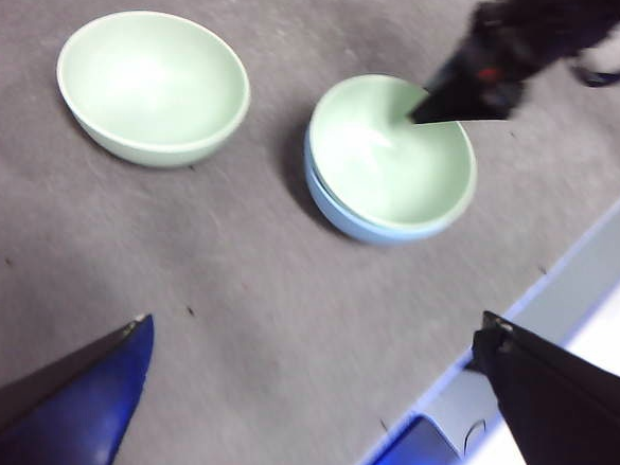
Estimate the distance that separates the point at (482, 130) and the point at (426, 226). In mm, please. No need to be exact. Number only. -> 220
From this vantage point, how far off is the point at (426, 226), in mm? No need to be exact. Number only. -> 359
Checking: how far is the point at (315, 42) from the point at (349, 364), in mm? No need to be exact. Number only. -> 342
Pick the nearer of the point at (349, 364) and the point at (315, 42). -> point at (349, 364)
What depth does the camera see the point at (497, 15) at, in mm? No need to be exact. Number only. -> 332
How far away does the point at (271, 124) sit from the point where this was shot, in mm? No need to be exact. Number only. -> 451
